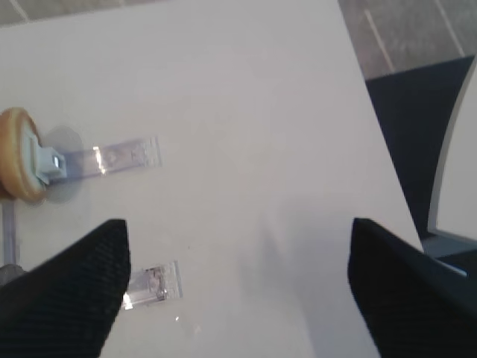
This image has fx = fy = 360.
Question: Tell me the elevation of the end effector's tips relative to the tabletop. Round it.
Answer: The drop is 29 cm.

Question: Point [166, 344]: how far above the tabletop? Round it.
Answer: It's 0 cm up.

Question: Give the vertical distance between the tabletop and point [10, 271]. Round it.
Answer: It's 6 cm up.

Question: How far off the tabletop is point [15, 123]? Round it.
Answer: It's 9 cm up.

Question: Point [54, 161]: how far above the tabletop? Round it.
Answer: It's 3 cm up.

